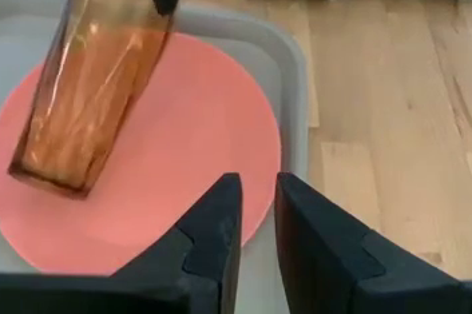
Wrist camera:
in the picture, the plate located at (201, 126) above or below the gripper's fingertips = Above
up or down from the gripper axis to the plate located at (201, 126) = Down
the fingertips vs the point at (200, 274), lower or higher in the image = Higher
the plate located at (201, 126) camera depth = 40 centimeters
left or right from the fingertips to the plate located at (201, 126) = Left
